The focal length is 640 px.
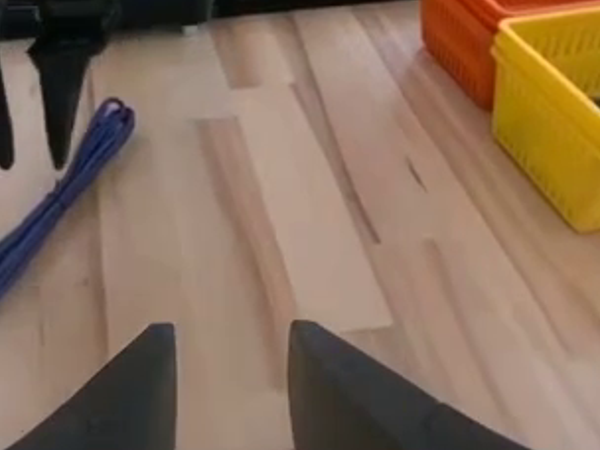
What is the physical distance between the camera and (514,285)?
0.338 m

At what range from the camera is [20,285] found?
30.5cm

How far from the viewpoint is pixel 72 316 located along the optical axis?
296 millimetres

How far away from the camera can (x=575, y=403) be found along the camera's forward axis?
0.294 metres

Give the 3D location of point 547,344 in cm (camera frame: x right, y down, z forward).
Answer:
(10.9, 5.4, 31.5)

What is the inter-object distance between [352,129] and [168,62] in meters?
0.146

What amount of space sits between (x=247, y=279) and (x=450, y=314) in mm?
98

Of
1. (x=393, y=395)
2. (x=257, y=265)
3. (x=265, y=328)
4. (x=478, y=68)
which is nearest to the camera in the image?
(x=393, y=395)

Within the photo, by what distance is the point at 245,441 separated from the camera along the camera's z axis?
263mm

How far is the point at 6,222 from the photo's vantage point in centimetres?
33.5

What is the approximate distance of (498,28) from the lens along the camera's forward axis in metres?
0.388

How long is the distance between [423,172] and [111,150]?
0.184 m

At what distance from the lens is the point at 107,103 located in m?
0.383

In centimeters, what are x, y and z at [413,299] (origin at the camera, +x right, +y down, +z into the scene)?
(5.3, 3.6, 32.5)

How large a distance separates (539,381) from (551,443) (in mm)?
29

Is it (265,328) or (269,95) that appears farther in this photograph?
(269,95)

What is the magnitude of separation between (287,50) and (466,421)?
435mm

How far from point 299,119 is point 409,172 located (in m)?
0.079

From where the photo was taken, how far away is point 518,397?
29.3 cm

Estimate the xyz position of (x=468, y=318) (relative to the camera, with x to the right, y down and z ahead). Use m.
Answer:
(0.077, 0.044, 0.320)

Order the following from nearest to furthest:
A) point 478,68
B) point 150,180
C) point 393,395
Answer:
point 393,395
point 150,180
point 478,68

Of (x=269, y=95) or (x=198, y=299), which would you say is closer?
(x=198, y=299)

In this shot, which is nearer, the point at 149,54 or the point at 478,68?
the point at 478,68
